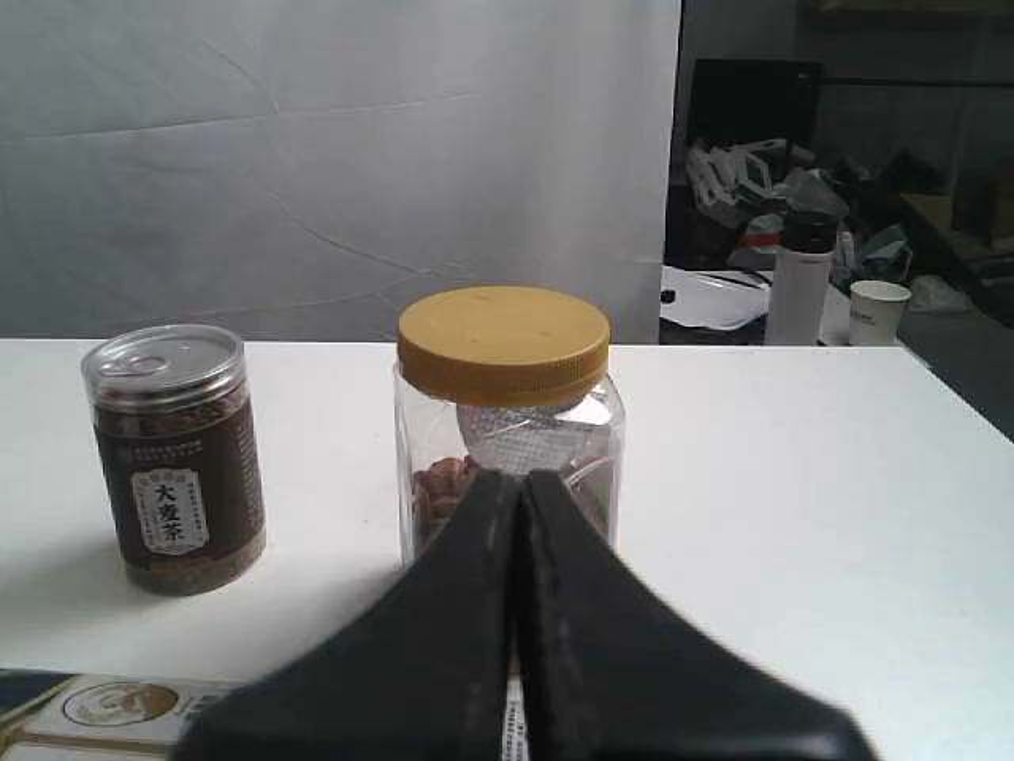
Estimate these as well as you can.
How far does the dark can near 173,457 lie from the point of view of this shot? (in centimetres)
38.7 cm.

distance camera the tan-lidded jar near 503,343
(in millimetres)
It's roughly 326 mm from the lens.

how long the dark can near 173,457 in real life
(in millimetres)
Estimated 144 mm.

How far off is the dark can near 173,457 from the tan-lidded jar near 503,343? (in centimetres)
It comes to 18.2 cm.

